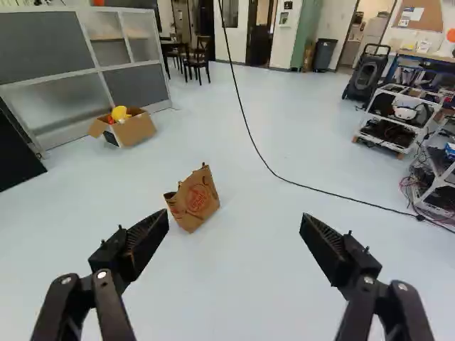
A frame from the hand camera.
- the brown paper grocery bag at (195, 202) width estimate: 35.2 cm
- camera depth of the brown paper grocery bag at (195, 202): 114.3 cm
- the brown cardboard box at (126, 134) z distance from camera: 194.6 cm
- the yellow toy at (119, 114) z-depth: 182.4 cm
